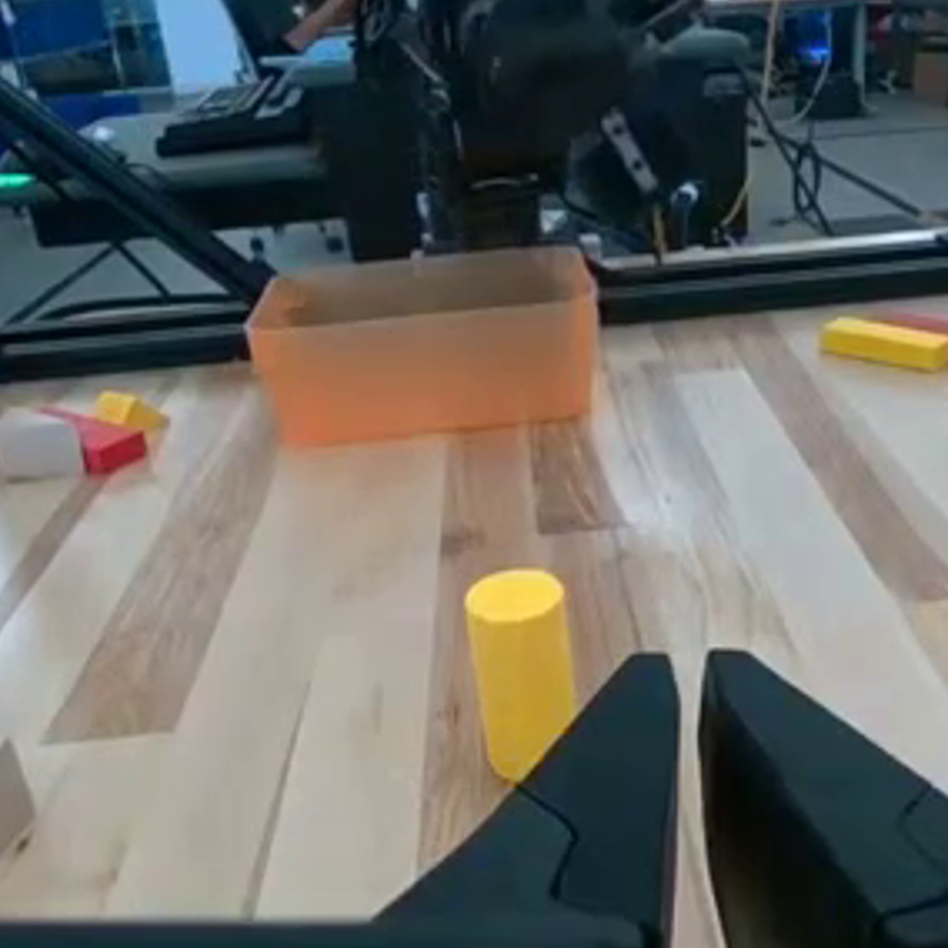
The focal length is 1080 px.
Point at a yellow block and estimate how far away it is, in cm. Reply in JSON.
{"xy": [515, 602], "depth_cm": 31.7}
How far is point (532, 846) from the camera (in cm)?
6.6
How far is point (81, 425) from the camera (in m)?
0.59
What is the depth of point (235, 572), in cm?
46.9
